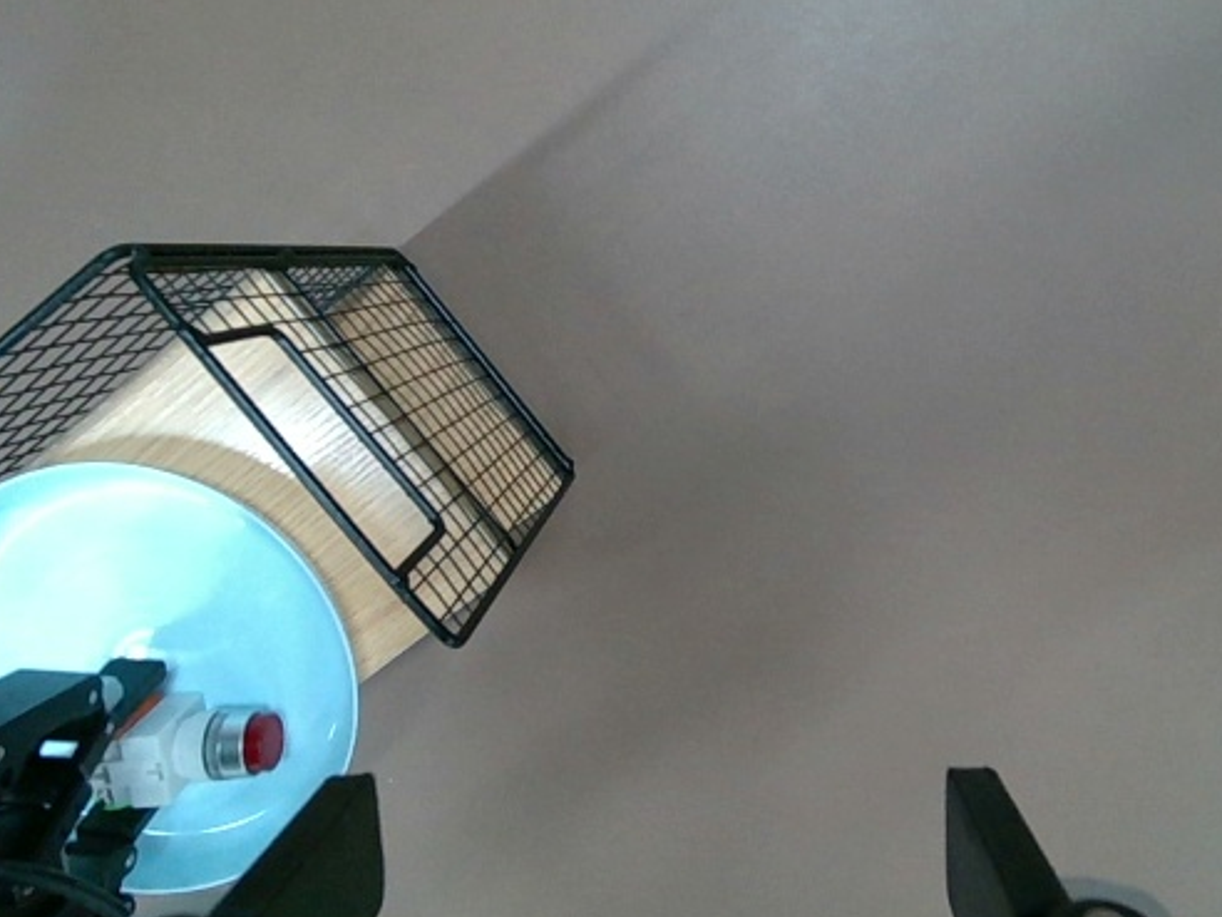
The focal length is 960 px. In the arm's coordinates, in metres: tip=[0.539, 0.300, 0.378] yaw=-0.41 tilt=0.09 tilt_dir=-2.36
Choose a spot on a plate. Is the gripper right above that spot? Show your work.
Plate: pixel (70, 567)
Where the gripper would land: (722, 408)
Gap right in the picture ≈ -0.259 m
Gap up in the picture ≈ -0.035 m
Picture right, in the arm's axes = (cos(yaw), sin(yaw)) = (cos(-0.41), sin(-0.41)) = (0.917, -0.399)
Picture up, in the arm's axes = (-sin(yaw), cos(yaw)) = (0.399, 0.917)
Move = gap right * picture right + gap up * picture up = -0.259 * (0.917, -0.399) + (-0.035) * (0.399, 0.917) = (-0.251, 0.071) m
Goal = tip + move = (0.539, 0.300) + (-0.251, 0.071) = (0.288, 0.371) m
Length of the move = sqrt((-0.251)^2 + 0.071^2) = 0.261 m
Lined up (within 0.02 m)? 0.261 >= 0.02, so no
